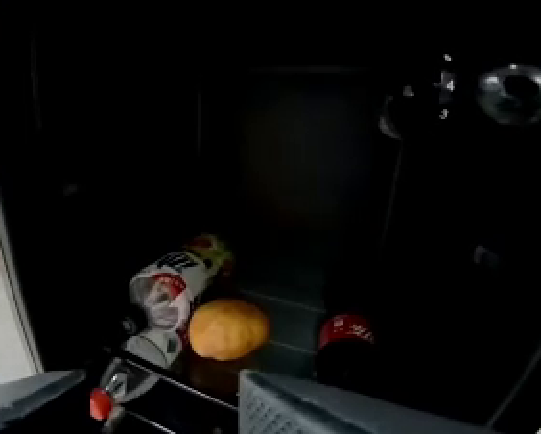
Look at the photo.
[INFO] closest to lens, the spot at pixel (217, 344) or the spot at pixel (313, 312): the spot at pixel (217, 344)
[INFO] the spot at pixel (181, 269) depth: 13 inches
[INFO] 3D dist the spot at pixel (353, 133) to the spot at pixel (217, 344): 12 inches
